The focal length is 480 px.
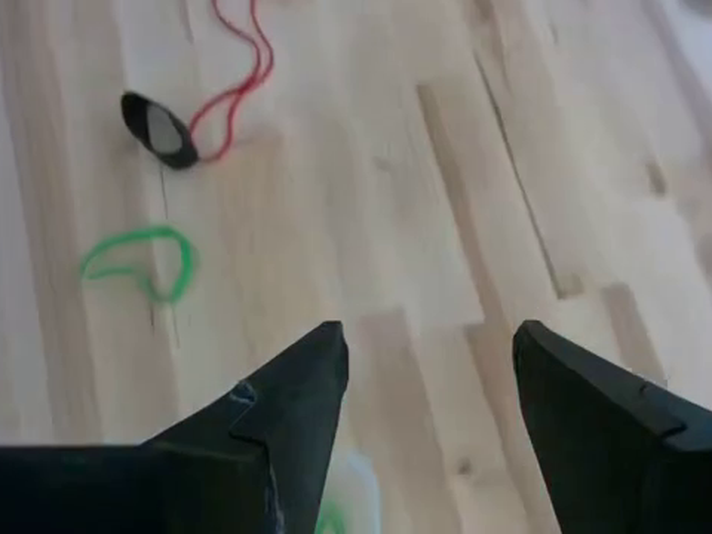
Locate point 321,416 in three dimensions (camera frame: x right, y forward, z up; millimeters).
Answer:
(-6, 84, -26)

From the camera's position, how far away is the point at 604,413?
69mm

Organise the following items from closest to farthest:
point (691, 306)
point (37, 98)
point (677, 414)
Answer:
point (677, 414) → point (691, 306) → point (37, 98)

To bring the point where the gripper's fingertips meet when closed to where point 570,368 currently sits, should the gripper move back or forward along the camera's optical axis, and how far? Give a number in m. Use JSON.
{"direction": "back", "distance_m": 0.029}

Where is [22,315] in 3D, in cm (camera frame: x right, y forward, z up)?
(-19.1, 29.2, -2.8)

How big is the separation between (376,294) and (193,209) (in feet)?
0.397

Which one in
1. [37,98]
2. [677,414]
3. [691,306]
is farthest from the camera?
[37,98]

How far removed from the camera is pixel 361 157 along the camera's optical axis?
11.68 inches

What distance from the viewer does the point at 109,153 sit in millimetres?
310

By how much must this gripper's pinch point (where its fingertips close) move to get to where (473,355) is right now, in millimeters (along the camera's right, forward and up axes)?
(48, 159, -32)

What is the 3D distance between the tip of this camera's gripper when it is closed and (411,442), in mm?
172

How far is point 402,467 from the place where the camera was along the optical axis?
0.258 meters

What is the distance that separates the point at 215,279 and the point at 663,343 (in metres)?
0.259

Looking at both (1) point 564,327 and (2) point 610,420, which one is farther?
(1) point 564,327

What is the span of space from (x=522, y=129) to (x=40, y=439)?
330 millimetres

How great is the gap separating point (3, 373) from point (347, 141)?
0.237 metres

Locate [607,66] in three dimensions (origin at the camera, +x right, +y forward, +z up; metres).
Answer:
(0.162, 0.297, 0.129)

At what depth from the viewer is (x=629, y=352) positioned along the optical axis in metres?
0.261

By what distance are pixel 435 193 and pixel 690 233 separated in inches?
6.04

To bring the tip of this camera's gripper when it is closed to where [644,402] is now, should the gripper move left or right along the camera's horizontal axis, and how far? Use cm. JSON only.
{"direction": "right", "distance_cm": 2.3}

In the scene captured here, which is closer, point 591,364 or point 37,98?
point 591,364

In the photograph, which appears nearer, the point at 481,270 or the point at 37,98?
the point at 481,270

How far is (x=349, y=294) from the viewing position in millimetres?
280

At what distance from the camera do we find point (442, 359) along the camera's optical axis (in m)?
0.268

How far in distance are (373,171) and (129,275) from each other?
156mm

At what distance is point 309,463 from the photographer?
3.05 inches

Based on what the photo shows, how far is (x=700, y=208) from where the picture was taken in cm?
27.4
